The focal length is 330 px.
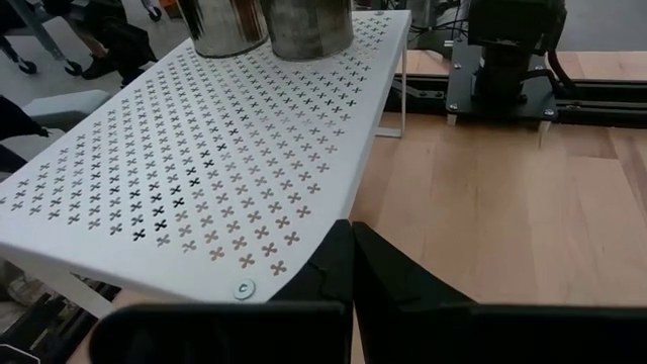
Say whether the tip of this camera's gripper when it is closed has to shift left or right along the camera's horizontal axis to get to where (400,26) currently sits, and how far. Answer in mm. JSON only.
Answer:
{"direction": "right", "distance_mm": 60}

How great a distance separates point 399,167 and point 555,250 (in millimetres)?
171

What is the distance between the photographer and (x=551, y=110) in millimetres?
381

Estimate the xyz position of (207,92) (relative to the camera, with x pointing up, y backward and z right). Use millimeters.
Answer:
(71, -261, -91)

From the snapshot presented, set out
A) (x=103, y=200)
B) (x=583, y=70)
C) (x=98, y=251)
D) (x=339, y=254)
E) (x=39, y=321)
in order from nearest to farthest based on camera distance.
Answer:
(x=339, y=254) → (x=98, y=251) → (x=103, y=200) → (x=39, y=321) → (x=583, y=70)

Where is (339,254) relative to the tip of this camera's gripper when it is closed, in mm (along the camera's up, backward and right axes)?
(1, 30, -6)

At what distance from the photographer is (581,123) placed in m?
0.390

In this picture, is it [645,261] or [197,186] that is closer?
[197,186]

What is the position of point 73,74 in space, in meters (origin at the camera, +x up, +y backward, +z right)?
(0.971, -2.965, -2.268)

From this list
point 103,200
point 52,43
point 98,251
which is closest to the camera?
point 98,251

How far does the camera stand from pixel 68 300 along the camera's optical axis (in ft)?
0.985

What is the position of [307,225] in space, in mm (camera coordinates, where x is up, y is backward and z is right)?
(-21, -155, -7)

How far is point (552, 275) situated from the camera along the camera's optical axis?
273 mm

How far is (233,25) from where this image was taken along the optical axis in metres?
0.291

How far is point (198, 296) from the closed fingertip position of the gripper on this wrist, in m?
0.075

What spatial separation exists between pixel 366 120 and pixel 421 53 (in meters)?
0.436

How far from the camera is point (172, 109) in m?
0.251

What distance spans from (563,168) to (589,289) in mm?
142

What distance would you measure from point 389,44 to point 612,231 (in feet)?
0.854

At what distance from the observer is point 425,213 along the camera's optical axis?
0.336 meters

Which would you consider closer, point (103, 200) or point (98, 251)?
point (98, 251)

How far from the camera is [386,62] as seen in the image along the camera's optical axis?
251 millimetres

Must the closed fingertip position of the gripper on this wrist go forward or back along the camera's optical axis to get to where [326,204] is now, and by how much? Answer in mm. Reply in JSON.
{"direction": "forward", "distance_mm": 53}

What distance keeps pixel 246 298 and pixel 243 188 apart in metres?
0.065

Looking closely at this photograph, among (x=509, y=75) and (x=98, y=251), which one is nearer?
(x=98, y=251)

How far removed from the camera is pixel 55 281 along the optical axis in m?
0.252

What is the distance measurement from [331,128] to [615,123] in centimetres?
38.1
